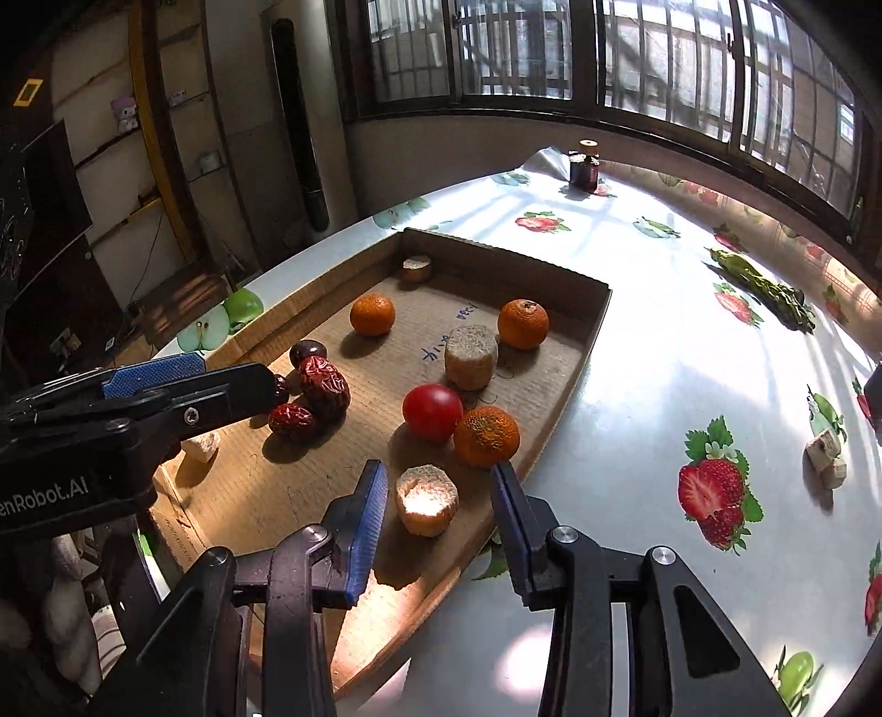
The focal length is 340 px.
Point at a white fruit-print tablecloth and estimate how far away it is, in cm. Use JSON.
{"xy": [662, 386], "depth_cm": 19.9}
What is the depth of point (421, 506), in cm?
12.9
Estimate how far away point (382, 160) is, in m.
1.573
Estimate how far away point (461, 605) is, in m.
0.127
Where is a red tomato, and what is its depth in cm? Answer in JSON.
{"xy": [431, 411], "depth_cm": 16.9}
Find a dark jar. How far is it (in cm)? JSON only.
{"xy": [582, 169], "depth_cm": 48.7}
